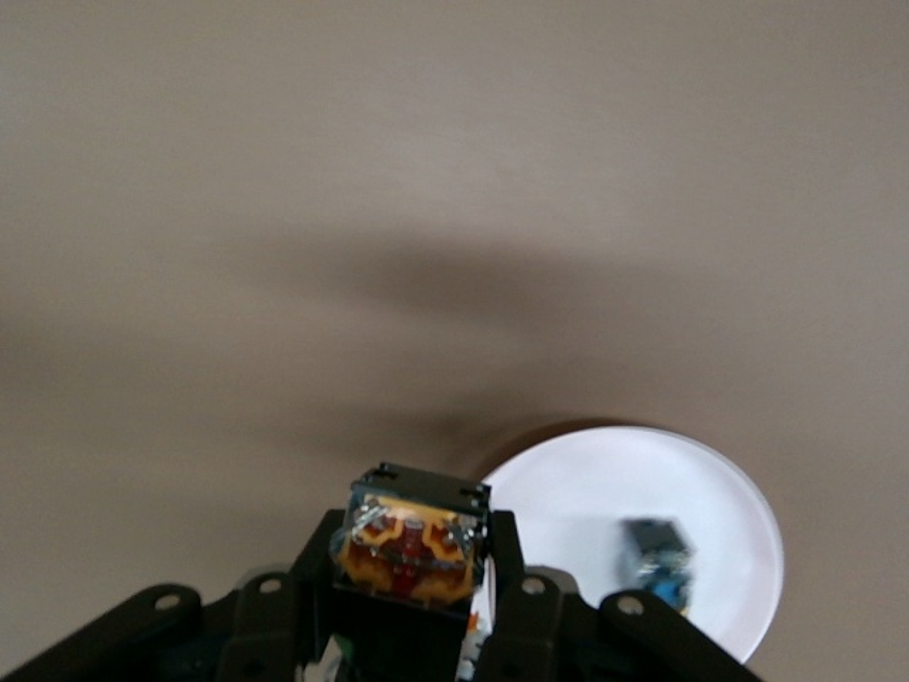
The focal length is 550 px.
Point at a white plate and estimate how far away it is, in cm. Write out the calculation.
Location: (709, 498)
Opposite edges: (500, 466), (783, 576)
Apparent span = sqrt((783 - 500)**2 + (576 - 466)**2) = 304 px
True span ~ 16.7 cm
Distance = focal length * true span / apparent span = 550 * 16.7 / 304 = 30.2 cm
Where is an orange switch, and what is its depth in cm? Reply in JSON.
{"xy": [409, 549], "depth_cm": 12.9}
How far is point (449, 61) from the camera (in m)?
0.260
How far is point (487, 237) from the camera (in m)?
0.278
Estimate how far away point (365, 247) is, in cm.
28.1
